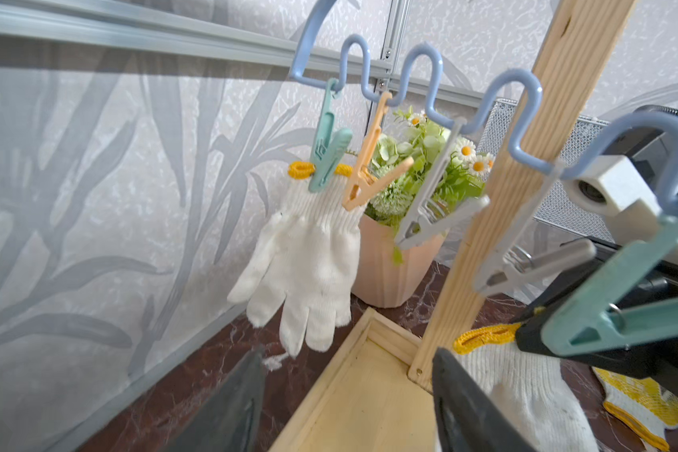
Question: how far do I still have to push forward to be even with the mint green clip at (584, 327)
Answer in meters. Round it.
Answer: 0.06 metres

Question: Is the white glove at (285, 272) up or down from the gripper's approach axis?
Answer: Down

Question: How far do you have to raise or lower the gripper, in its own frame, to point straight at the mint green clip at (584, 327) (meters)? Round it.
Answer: Down: 0.05 metres

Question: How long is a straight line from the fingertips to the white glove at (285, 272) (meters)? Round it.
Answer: 0.17 metres

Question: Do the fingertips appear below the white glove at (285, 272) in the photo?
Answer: Yes

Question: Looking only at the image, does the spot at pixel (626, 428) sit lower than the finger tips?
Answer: Yes

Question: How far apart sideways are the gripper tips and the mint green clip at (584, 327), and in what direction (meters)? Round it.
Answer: Right: 0.15 metres

